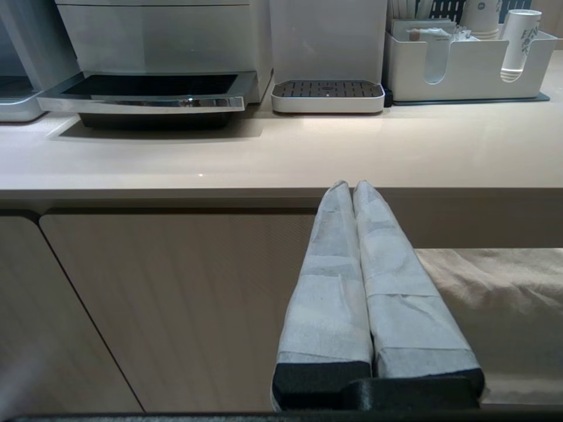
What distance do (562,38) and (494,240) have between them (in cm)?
80.1

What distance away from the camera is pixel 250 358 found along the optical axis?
2.145 feet

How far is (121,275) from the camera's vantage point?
55.4 centimetres

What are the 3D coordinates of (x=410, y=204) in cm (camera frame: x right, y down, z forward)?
(15.7, -0.8, 45.2)

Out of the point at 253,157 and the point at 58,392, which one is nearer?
the point at 253,157

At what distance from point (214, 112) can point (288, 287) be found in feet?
0.88

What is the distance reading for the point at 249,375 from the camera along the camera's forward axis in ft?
2.26

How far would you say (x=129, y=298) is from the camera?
0.58 metres

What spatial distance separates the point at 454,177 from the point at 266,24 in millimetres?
394

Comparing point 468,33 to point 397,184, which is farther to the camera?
point 468,33

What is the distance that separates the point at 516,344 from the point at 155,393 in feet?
2.35

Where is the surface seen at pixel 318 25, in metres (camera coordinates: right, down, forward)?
(0.062, -0.309, 0.636)

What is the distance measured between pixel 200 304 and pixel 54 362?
33.6cm

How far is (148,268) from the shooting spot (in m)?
0.54

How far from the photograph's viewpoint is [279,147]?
1.763 feet

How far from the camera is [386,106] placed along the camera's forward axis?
646mm

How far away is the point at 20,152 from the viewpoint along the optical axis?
1.862ft

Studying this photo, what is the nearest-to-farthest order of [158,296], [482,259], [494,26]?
[158,296], [494,26], [482,259]

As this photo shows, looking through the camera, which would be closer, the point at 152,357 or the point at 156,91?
the point at 156,91

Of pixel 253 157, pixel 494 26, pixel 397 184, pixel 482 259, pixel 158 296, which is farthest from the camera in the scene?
pixel 482 259

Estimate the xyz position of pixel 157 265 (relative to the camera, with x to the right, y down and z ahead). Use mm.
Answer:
(-166, 74, 534)

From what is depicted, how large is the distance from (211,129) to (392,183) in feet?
0.97

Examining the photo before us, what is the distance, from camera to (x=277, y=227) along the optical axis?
18.74 inches
